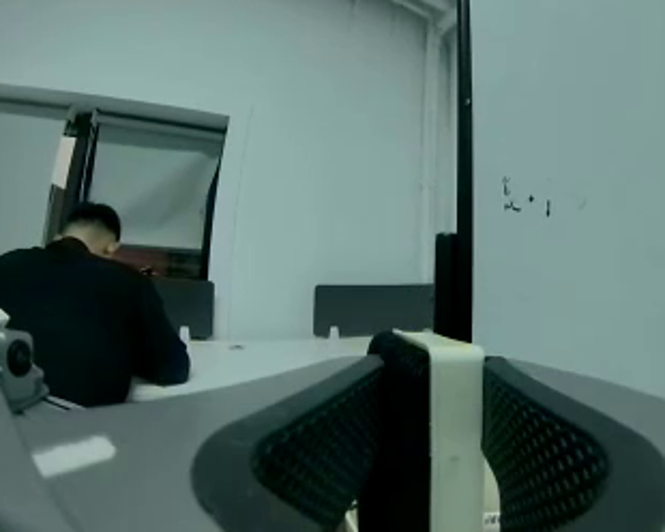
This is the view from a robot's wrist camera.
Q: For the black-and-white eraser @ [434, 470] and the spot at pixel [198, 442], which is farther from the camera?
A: the black-and-white eraser @ [434, 470]
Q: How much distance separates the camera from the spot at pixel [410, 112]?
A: 177.8 cm
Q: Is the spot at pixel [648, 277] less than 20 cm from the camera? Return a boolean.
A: true
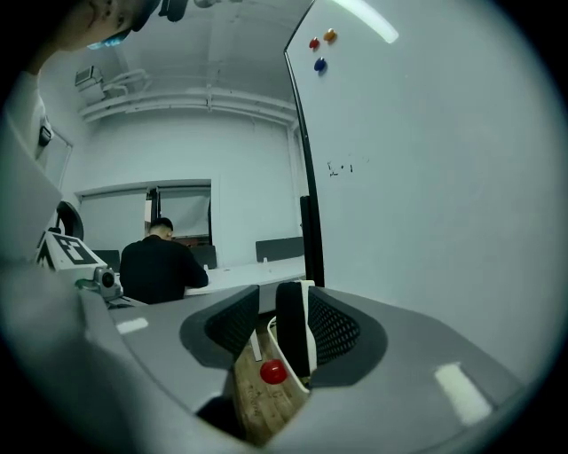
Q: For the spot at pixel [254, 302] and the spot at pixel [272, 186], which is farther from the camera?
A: the spot at pixel [272, 186]
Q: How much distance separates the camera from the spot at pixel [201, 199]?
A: 162.4 cm
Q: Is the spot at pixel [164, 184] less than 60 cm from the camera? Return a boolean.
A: false
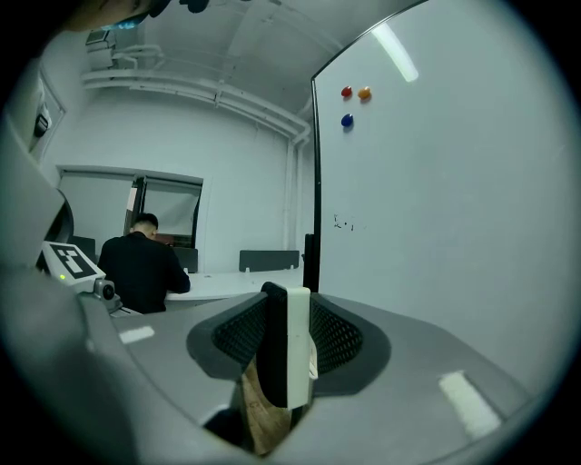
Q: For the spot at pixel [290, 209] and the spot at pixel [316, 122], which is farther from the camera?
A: the spot at pixel [290, 209]
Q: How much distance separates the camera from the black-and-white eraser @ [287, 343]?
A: 9.0 cm
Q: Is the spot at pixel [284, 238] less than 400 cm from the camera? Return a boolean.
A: true
